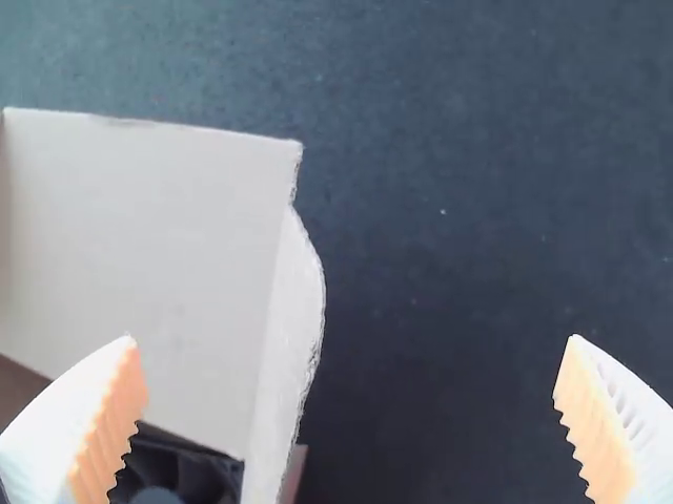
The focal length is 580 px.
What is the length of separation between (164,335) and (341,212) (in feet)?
0.49

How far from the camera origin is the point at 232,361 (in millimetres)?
212

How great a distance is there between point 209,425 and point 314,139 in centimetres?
19.8

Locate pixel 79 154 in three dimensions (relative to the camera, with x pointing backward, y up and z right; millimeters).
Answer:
(-220, 47, -113)

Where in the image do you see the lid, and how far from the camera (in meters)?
(159,273), 0.215 meters

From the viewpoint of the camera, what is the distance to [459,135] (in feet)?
1.11

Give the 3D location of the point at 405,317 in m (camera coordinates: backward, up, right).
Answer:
(-0.316, -0.029, 0.033)

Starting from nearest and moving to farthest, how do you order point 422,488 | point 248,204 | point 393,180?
1. point 248,204
2. point 422,488
3. point 393,180

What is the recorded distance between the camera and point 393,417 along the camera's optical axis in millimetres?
303

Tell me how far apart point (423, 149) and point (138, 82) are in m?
0.21

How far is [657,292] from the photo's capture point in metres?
0.30

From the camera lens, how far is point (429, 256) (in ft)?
1.06

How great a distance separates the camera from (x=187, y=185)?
0.685 feet

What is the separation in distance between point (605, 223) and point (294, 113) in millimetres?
204

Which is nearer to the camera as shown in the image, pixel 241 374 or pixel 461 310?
pixel 241 374

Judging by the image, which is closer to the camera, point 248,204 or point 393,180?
point 248,204

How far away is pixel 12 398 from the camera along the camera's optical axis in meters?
0.28

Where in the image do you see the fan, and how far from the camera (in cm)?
(180, 474), 28.8 cm

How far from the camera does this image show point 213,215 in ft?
0.68
